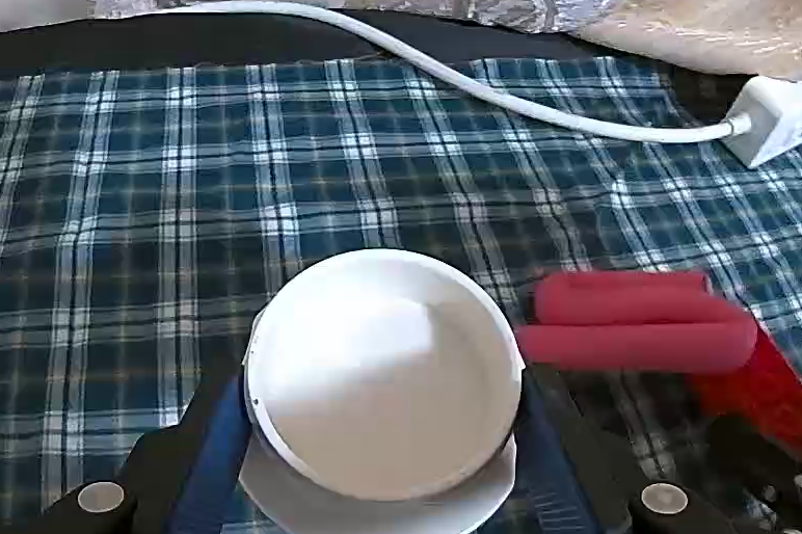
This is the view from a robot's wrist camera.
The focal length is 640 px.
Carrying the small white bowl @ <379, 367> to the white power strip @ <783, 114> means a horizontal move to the right in the frame.
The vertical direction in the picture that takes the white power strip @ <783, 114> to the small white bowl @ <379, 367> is down.
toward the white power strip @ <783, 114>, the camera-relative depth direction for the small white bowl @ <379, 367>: farther
